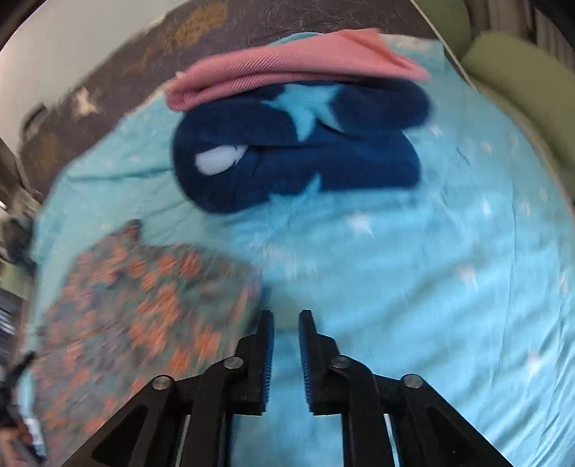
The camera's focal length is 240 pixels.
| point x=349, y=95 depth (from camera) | 128 mm |
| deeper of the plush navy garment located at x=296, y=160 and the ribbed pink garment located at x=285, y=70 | the plush navy garment |
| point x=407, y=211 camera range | 168 mm |
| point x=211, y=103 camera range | 134 mm |
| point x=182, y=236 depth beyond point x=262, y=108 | 62 mm |
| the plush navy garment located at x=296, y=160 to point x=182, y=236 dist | 119 mm |
